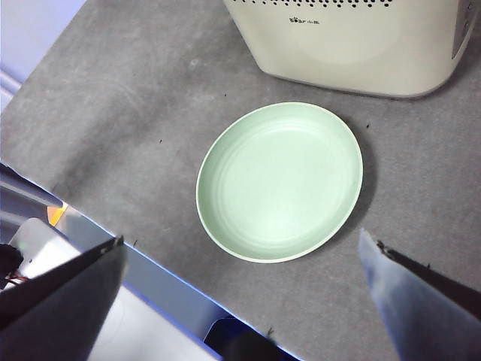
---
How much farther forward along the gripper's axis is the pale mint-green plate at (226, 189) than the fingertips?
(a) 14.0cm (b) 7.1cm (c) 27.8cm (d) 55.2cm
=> c
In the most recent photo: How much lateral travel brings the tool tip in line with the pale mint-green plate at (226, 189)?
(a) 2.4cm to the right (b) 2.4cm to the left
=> b
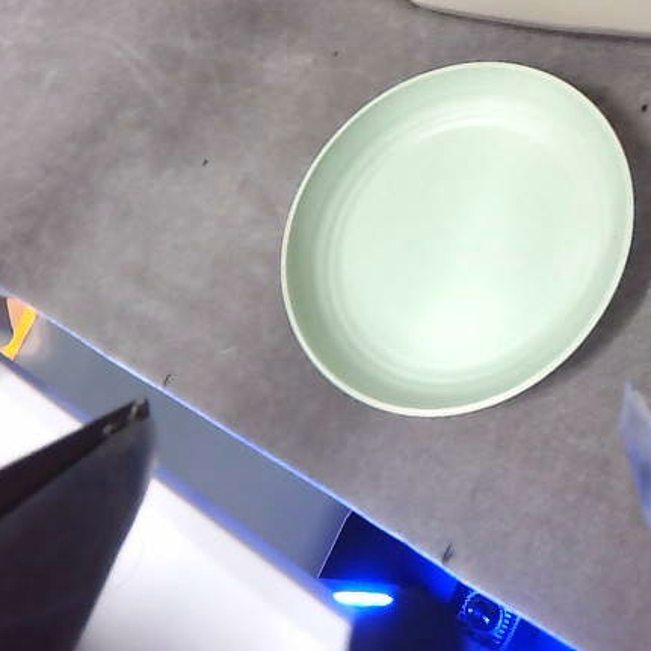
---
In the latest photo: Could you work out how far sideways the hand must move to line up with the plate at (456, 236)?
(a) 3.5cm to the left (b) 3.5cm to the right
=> b
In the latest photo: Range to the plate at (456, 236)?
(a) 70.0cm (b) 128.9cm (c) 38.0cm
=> c
